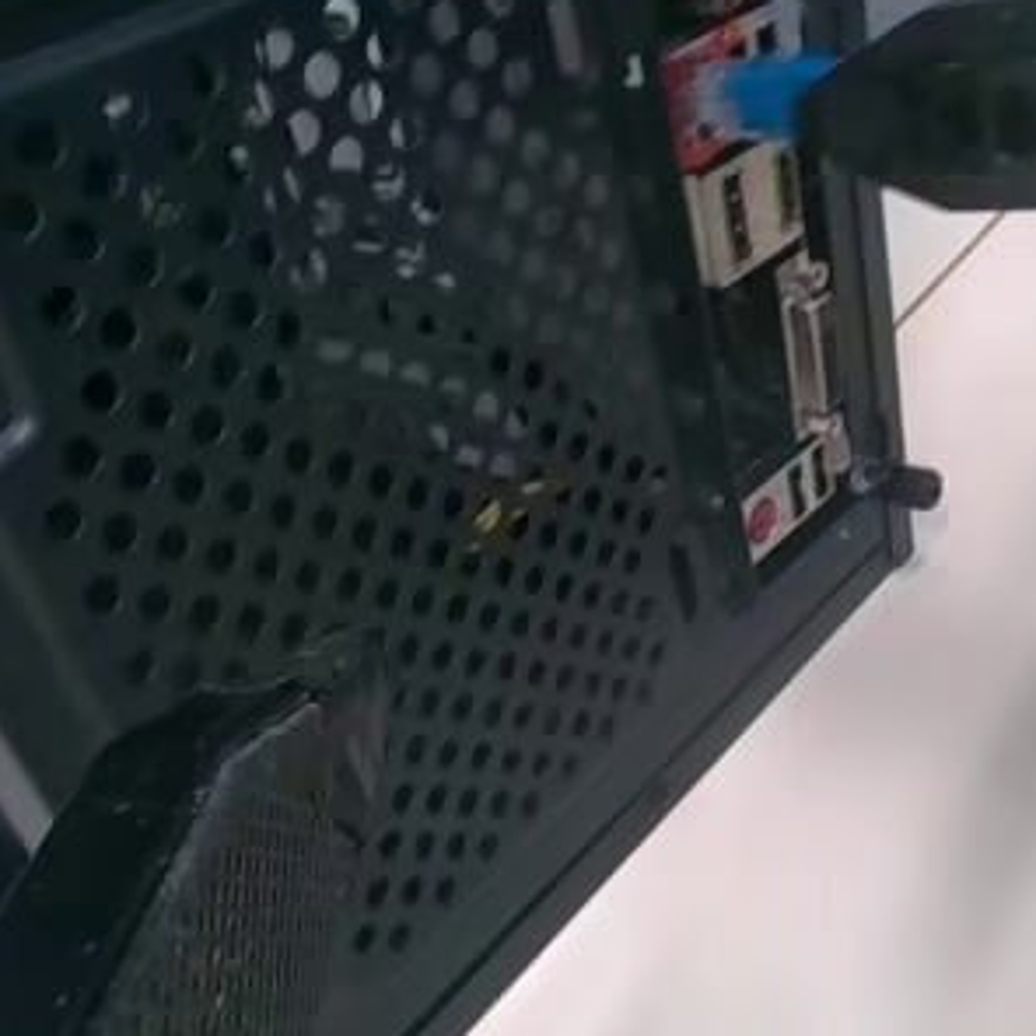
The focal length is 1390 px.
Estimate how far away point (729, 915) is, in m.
0.244
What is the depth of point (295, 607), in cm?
18.0
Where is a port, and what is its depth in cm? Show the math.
Pixel: (743, 225)
Edge pixels: (733, 157), (756, 263)
Size in the image = √((756 - 733)² + (263 - 157)²) = 108 px
Actual size ≈ 1.9 cm
Distance from the camera = focal length · actual size / size in the image = 1390 · 1.9 / 108 = 24.5 cm
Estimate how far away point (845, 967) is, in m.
0.232
